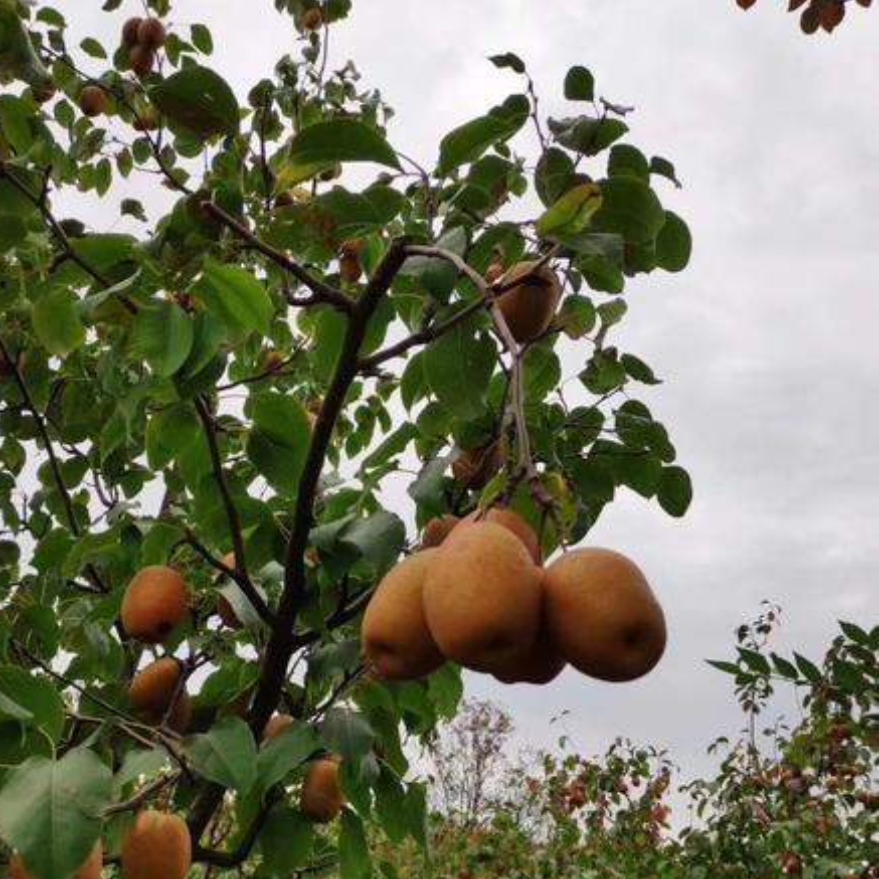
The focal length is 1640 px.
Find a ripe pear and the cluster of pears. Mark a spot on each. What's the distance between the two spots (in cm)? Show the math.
Ripe pear: pixel (481, 596), depth ≈ 83.9 cm
Cluster of pears: pixel (511, 606), depth ≈ 83.9 cm
Gap in the image plane ≈ 1.6 cm
Depth gap = 83.9 - 83.9 = 0.0 cm
Total distance = √(gap in the image plane² + depth gap²) = √(1.6² + 0.0²) = 1.6 cm
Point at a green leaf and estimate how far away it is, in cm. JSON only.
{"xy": [53, 813], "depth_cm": 94.8}
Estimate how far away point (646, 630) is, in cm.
85.5
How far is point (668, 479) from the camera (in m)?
1.387
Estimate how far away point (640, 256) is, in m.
1.200
